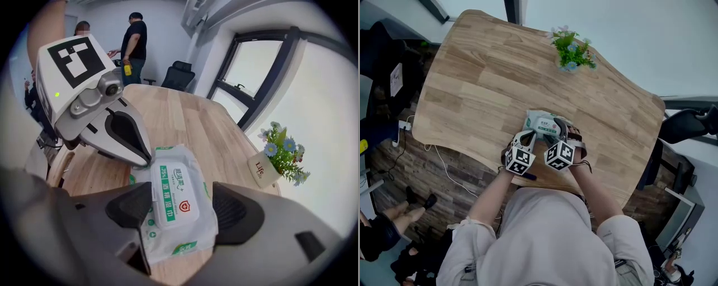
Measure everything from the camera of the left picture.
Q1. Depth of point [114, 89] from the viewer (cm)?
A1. ~7.9 centimeters

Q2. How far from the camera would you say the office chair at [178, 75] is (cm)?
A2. ~123.5 centimeters

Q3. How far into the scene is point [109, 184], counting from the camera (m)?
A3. ~0.121 meters

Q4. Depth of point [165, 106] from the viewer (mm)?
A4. ~366 millimeters

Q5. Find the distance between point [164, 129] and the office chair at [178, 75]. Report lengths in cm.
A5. ~148.9 centimeters

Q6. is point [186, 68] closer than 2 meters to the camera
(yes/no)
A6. yes

